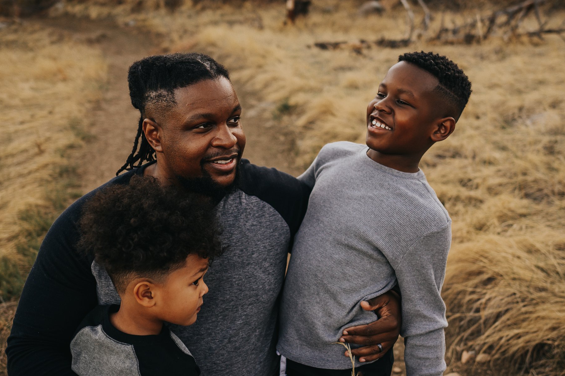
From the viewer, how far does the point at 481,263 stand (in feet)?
9.62

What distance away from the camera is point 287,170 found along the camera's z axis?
5.11 metres

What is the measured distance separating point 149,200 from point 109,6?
2070cm

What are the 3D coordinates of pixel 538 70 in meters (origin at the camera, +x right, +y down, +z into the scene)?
(3.68, -1.68, 6.54)

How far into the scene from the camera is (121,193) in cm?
122

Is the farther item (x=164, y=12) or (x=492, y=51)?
(x=164, y=12)

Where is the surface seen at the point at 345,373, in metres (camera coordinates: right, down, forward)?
(0.22, 0.65, 1.50)

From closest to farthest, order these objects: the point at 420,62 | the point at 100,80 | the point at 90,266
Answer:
1. the point at 90,266
2. the point at 420,62
3. the point at 100,80

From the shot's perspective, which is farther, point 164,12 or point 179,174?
point 164,12

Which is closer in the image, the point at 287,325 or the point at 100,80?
the point at 287,325

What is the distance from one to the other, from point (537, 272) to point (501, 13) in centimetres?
851

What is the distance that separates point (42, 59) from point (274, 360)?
1027cm

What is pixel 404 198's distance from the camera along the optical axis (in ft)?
4.67

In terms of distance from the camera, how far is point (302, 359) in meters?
1.53

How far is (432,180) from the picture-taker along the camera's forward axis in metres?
4.09

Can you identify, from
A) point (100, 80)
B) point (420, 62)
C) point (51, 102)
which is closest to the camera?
point (420, 62)

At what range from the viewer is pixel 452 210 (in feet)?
12.0

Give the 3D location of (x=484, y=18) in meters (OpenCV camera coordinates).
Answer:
(4.13, -3.46, 9.31)

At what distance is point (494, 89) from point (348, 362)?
5549 mm

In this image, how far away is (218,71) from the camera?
1.52 meters

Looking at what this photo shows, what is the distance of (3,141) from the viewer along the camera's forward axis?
594 centimetres

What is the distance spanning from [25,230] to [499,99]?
5.48 m

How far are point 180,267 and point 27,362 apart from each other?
1.87 ft
